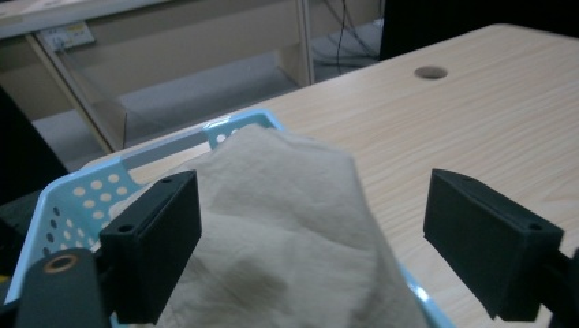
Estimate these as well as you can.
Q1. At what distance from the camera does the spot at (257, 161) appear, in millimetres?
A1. 135 millimetres

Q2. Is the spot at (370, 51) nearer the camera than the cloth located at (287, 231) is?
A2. no

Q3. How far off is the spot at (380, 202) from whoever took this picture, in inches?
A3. 11.6 inches

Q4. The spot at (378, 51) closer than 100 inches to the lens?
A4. yes

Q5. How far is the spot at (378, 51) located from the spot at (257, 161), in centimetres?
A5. 182.7 centimetres

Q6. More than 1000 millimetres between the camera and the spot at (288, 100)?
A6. no

